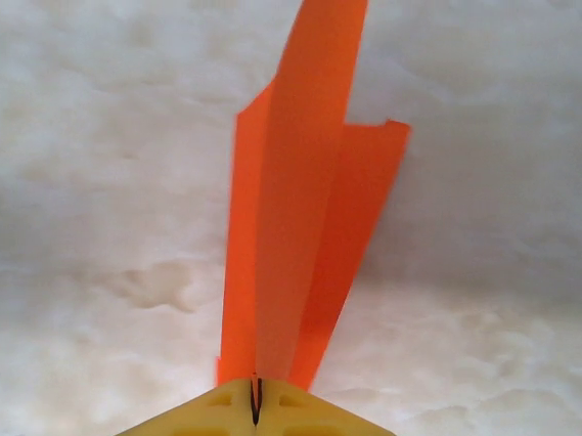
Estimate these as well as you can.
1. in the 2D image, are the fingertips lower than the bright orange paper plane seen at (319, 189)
yes
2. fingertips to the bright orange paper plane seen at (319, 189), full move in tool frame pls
1.2 in right; 0.5 in up; 4.7 in forward
